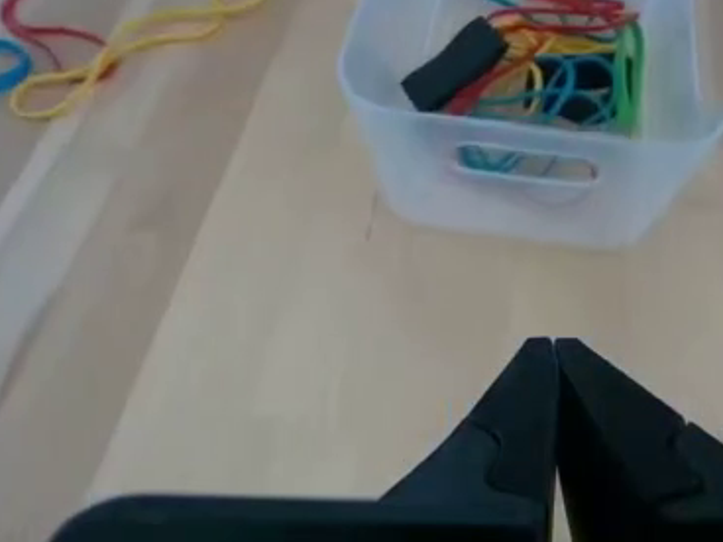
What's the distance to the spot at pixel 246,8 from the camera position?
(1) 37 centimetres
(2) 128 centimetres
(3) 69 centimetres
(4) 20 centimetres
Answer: 1
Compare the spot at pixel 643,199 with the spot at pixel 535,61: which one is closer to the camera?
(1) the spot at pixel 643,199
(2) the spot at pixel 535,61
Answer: 1
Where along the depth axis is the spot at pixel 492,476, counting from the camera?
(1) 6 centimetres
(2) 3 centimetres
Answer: 1
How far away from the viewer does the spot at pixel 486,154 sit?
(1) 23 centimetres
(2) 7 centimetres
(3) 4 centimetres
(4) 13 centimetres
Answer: 1
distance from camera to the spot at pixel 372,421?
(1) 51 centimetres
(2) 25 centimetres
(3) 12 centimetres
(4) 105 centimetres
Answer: 2
